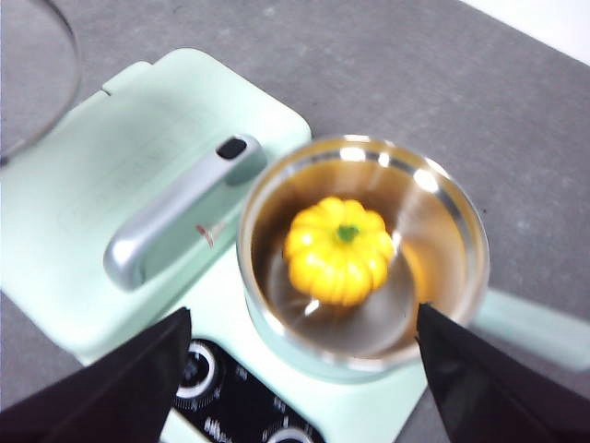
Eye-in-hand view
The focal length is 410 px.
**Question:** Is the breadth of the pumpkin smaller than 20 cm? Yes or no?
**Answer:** yes

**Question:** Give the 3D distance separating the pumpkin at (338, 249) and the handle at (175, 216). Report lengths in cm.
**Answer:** about 11.3 cm

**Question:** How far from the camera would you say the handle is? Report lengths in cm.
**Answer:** about 27.5 cm

